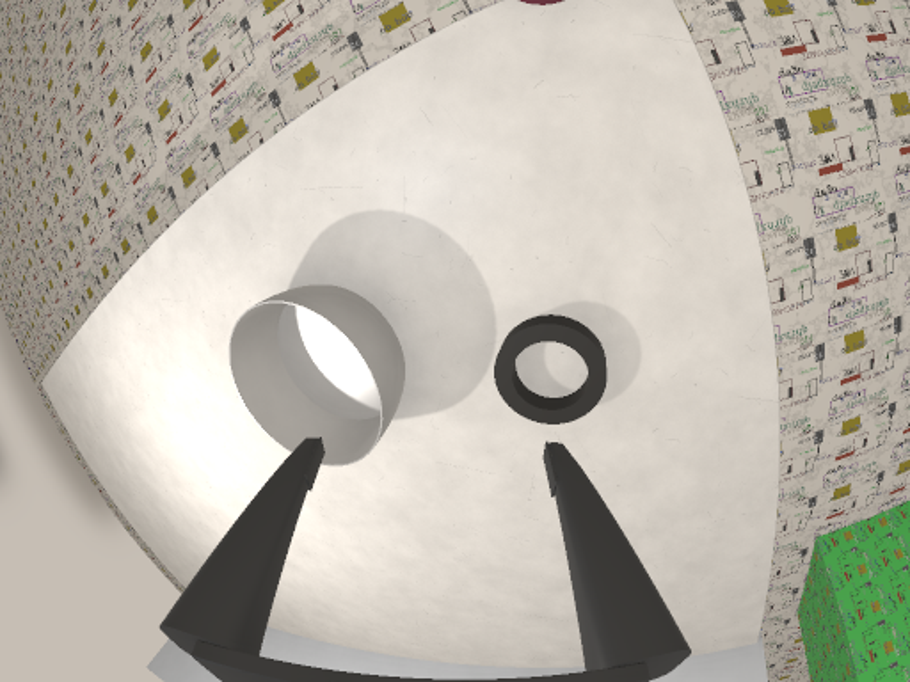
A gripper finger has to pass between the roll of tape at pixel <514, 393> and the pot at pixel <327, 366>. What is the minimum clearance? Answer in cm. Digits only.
10.0

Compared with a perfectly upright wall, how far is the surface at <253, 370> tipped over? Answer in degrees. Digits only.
4

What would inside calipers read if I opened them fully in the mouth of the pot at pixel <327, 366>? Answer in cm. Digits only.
19.8

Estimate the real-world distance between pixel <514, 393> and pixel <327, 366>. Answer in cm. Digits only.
23.4

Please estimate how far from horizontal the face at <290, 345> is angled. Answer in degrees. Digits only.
0

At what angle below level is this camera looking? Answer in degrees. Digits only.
60

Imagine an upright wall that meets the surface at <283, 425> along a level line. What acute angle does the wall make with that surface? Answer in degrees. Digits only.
2

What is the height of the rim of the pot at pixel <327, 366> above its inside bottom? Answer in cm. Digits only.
8.2

